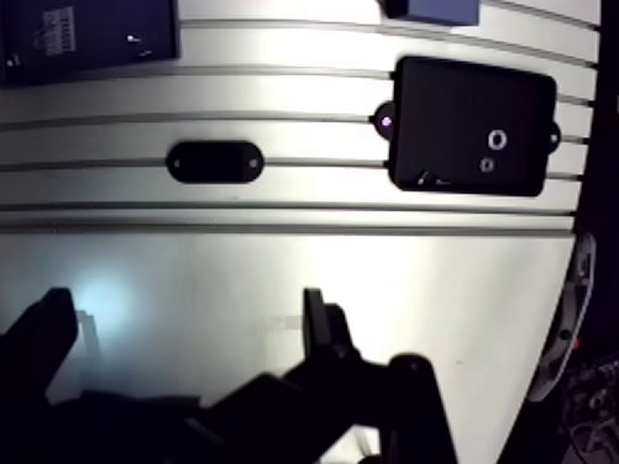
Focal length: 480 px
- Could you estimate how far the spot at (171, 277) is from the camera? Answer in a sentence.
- The spot at (171, 277) sits 53.4 centimeters from the camera.
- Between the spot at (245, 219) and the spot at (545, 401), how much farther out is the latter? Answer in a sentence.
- Relative to the camera, the spot at (545, 401) is deeper than the spot at (245, 219) by 141.5 centimeters.
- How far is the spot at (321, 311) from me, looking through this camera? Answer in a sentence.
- The picture puts the spot at (321, 311) at a depth of 14.6 centimeters.
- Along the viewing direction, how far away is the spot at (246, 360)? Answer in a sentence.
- The z-distance from the camera to the spot at (246, 360) is 58.6 centimeters.
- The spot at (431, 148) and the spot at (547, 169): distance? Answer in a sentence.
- distance from the spot at (431, 148) to the spot at (547, 169) is roughly 17.1 centimeters
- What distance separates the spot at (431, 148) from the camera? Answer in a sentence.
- The spot at (431, 148) lies at roughly 51.8 centimeters from the camera.
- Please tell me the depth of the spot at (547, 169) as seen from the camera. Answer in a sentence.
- Along the camera's viewing axis, the spot at (547, 169) is 54.8 centimeters out.
